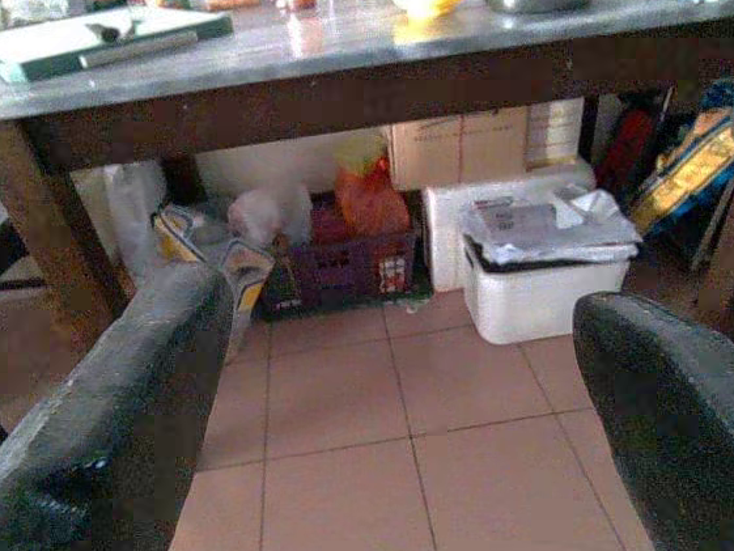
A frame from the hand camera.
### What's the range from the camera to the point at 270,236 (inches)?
~47.5 in.

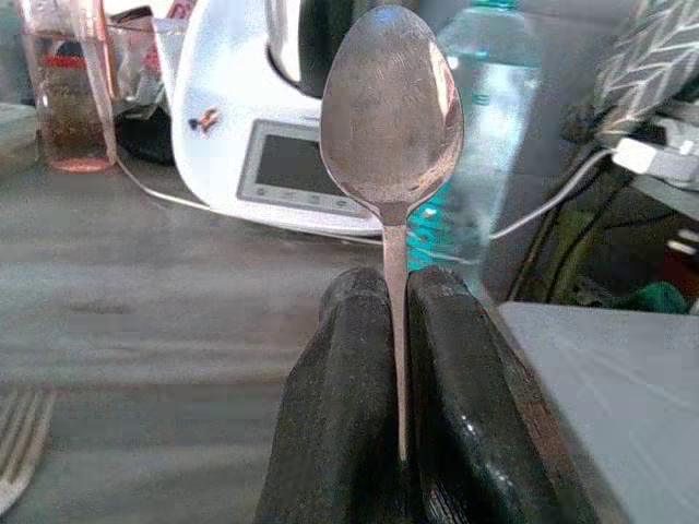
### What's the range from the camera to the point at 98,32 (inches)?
~18.6 in.

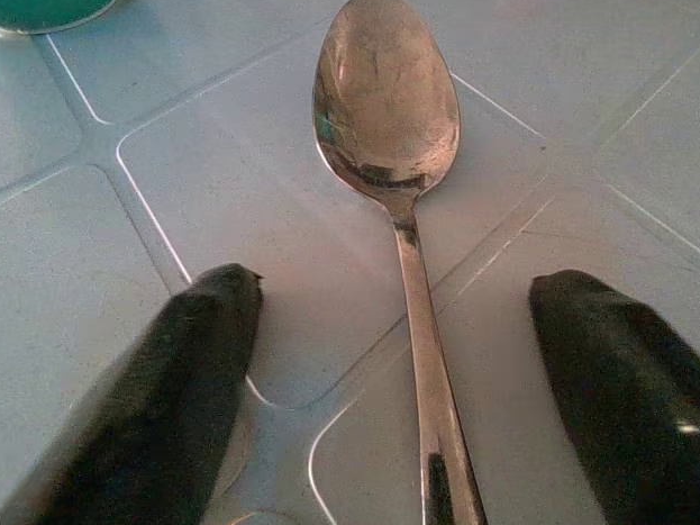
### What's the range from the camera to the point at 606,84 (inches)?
~6.1 in.

